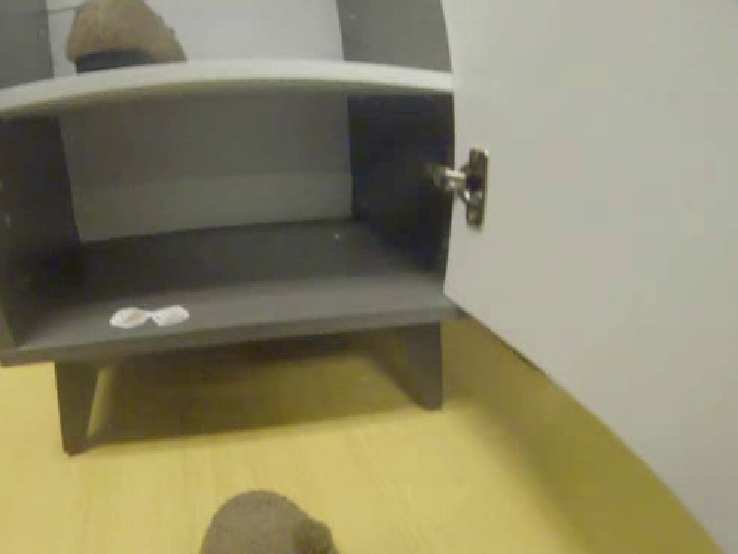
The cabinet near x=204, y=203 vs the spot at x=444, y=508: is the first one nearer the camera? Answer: No
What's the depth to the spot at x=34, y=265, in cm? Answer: Approximately 32.3 centimetres
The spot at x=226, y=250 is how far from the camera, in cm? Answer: Approximately 49.4 centimetres
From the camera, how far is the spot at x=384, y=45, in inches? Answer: Approximately 18.0 inches
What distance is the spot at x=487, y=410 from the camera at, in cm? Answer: Approximately 45.7 centimetres
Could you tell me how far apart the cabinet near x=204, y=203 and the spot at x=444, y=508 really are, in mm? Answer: Approximately 473 millimetres
